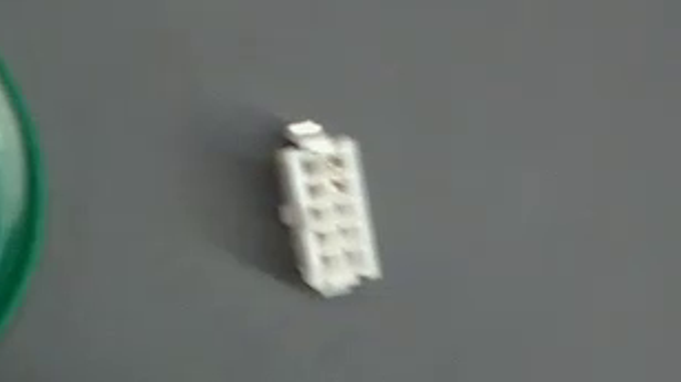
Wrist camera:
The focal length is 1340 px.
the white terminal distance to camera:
24.0 cm
